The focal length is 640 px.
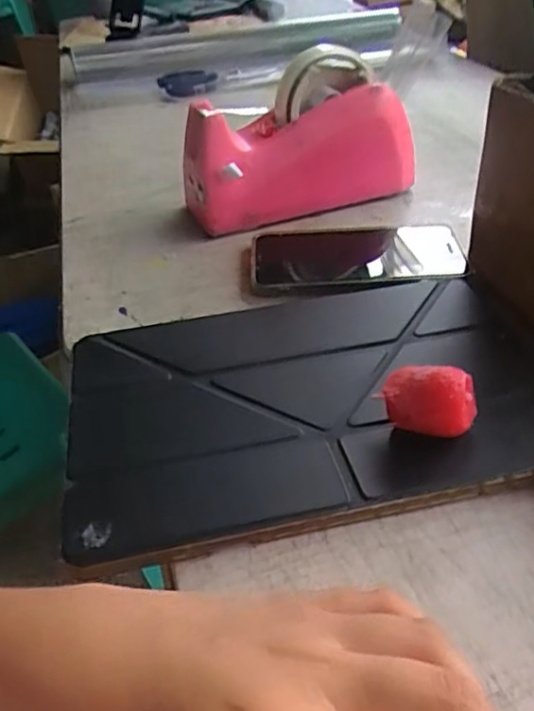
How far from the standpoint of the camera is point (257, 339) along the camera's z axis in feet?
1.326

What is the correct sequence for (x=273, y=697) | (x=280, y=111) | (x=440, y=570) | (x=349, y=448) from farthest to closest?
(x=280, y=111) > (x=349, y=448) > (x=440, y=570) > (x=273, y=697)

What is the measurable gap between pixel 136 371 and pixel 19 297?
1282mm

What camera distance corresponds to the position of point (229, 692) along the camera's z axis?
0.568 ft

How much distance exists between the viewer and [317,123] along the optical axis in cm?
53.2

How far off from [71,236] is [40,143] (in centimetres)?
152.2

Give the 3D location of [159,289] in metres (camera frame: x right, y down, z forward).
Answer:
(-0.081, -0.050, 0.485)

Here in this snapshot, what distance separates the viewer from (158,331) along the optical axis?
1.380ft

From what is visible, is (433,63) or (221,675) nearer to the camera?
(221,675)

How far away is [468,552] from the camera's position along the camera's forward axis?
284 millimetres

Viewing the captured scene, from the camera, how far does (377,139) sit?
53.6cm

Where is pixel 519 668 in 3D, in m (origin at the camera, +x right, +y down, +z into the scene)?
(0.097, 0.120, 0.241)

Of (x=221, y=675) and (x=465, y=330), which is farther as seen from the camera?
(x=465, y=330)

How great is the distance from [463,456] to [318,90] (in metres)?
0.390

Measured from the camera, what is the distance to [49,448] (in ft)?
2.668

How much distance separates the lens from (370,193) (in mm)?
579

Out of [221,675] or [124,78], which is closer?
[221,675]

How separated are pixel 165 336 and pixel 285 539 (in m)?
0.175

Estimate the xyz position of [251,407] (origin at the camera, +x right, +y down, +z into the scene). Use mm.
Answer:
(-8, 28, 350)

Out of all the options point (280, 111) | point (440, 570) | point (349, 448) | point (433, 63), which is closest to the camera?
point (440, 570)

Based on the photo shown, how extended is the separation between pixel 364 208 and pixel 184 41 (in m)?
0.595

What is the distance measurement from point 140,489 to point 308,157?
0.336 meters

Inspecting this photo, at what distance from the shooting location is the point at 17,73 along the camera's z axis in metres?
2.194
